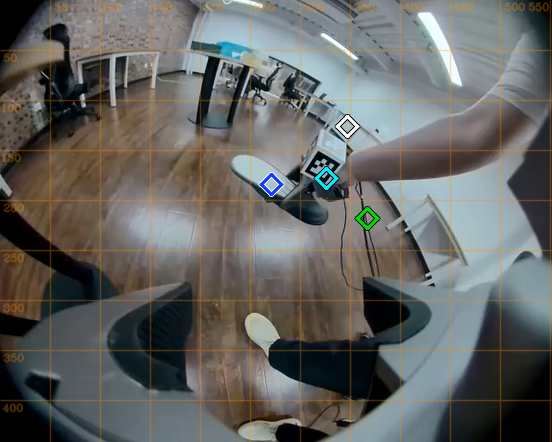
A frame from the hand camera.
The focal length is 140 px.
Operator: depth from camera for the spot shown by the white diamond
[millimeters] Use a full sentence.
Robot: The spot shown by the white diamond is at a depth of 4151 mm.
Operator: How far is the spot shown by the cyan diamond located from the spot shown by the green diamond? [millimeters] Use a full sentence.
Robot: The spot shown by the cyan diamond and the spot shown by the green diamond sit about 1928 mm from each other.
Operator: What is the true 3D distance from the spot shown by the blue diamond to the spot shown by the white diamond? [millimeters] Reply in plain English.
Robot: Straight-line distance, the spot shown by the blue diamond to the spot shown by the white diamond: 5736 mm.
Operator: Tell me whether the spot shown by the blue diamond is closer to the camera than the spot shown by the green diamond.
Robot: Yes.
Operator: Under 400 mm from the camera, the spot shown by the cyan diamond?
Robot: Yes.
